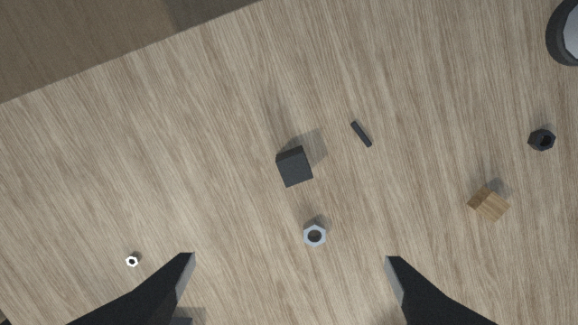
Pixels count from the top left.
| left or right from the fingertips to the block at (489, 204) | Right |
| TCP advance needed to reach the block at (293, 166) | 23.3 centimetres |
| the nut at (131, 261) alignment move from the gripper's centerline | Left by 24.4 centimetres, then down by 19.1 centimetres |
